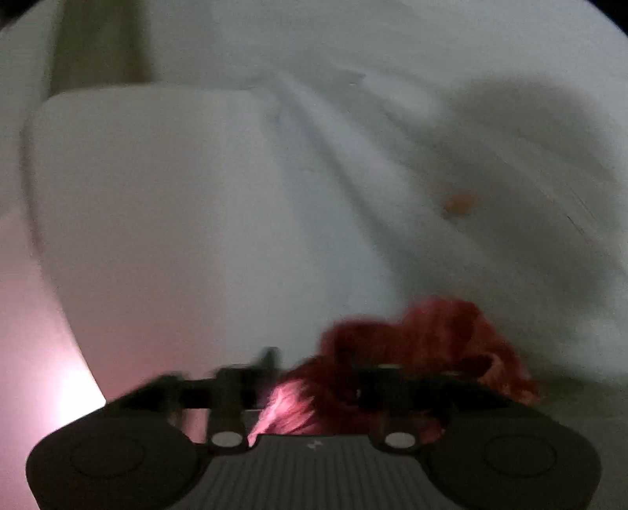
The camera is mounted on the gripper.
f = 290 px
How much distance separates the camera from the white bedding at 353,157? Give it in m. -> 0.419 m
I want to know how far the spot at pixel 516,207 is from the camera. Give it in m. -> 0.320 m
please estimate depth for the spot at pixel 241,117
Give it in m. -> 0.388 m
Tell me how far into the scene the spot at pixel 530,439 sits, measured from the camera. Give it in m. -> 0.049 m
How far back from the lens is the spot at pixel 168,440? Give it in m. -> 0.055 m
